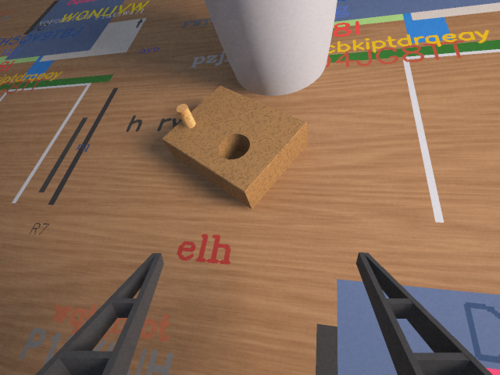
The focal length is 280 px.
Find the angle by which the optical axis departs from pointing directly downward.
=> ~34 deg
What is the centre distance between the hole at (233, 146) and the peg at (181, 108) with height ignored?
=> ~4 cm
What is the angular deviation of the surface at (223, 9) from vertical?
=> ~4 deg
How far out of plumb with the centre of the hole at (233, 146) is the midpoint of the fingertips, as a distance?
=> ~9 cm
